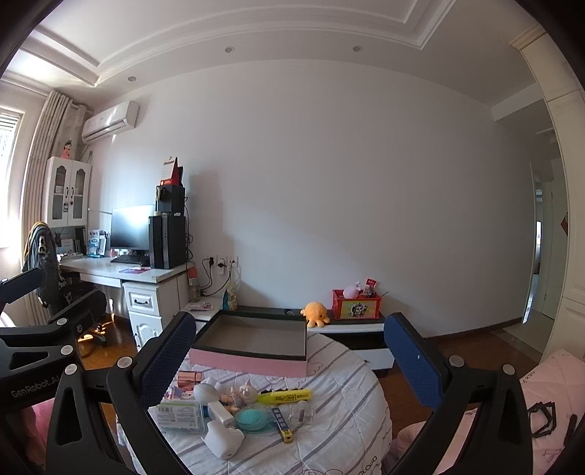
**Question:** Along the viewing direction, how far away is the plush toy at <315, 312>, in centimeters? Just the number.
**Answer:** 139.0

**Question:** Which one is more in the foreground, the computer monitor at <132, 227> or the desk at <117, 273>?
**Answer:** desk

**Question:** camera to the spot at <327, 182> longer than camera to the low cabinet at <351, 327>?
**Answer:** Yep.

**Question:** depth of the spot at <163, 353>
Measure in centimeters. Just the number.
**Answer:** 7.6

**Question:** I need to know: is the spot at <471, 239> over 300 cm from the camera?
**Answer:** Nope.

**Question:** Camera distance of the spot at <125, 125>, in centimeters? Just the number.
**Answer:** 153.6

